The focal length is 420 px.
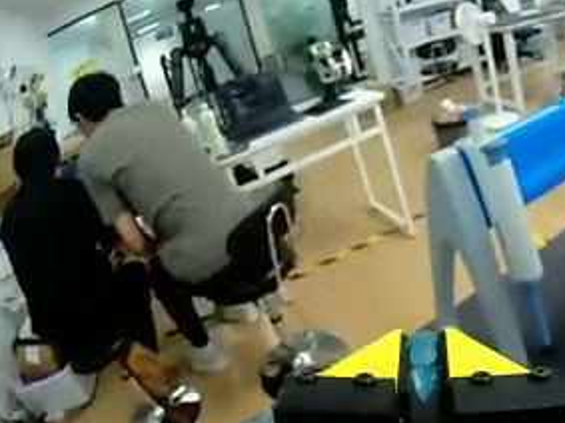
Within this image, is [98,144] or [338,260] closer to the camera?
[98,144]

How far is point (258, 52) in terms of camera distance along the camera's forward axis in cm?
546.0

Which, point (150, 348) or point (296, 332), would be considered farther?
point (296, 332)

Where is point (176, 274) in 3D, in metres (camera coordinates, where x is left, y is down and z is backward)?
(0.339, 0.195, -1.298)

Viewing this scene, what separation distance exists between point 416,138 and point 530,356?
117.18 inches

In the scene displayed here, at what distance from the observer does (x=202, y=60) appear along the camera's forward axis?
2.869m

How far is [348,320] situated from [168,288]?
73.8 cm

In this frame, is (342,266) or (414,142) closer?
(342,266)

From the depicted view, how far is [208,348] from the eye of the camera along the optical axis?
174.0 cm

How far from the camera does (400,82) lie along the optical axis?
13.704 feet

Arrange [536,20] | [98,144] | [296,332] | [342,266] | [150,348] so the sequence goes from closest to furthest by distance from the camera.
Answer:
[98,144], [150,348], [296,332], [342,266], [536,20]

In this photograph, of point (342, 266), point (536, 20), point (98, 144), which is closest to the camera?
point (98, 144)

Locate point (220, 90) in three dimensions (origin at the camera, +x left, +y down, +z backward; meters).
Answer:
(0.318, -0.561, -1.978)

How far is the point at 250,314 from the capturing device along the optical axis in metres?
1.966

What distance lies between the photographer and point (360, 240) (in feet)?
7.273

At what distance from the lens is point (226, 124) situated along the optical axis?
6.477 ft

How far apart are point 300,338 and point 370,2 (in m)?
3.982

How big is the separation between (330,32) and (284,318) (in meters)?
4.729

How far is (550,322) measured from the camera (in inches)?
16.76

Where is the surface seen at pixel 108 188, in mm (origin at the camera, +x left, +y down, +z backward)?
(553, -58, -1253)

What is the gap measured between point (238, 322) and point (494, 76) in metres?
2.496

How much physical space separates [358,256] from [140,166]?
4.068ft

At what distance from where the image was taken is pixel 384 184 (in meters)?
2.681
